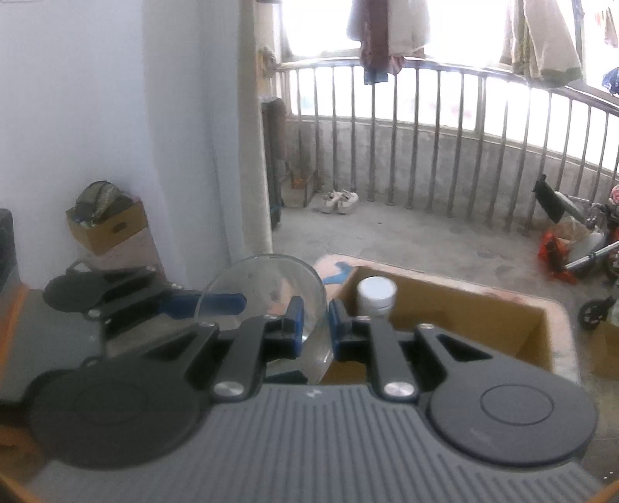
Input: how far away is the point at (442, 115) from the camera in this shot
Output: I'd say 165 centimeters.
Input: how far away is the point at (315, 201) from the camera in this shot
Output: I'd say 220 centimeters.
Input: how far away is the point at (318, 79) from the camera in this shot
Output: I'd say 199 centimeters.
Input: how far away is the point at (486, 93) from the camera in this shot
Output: I'd say 140 centimeters.
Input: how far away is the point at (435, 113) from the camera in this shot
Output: I'd say 166 centimeters.
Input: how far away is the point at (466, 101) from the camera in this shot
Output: I'd say 151 centimeters.
